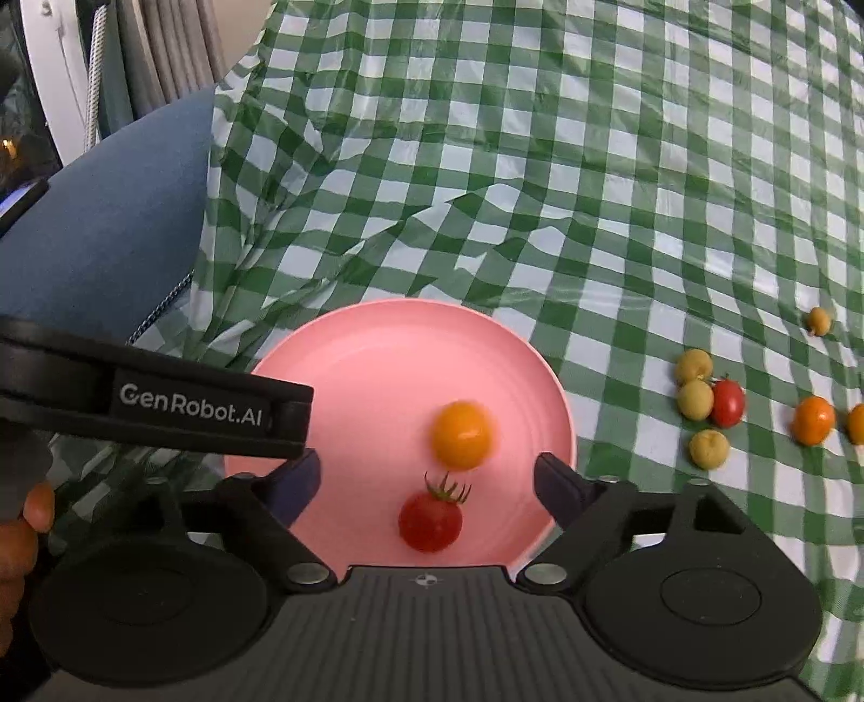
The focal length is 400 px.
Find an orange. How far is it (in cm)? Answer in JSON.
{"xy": [463, 434], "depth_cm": 21.0}
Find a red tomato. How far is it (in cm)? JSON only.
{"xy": [730, 400], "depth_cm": 22.0}
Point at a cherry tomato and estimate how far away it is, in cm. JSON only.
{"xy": [430, 518], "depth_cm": 18.2}
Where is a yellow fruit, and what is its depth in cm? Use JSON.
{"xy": [697, 396], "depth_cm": 23.0}
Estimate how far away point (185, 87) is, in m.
0.605
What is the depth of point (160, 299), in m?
0.278
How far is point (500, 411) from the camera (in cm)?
24.4
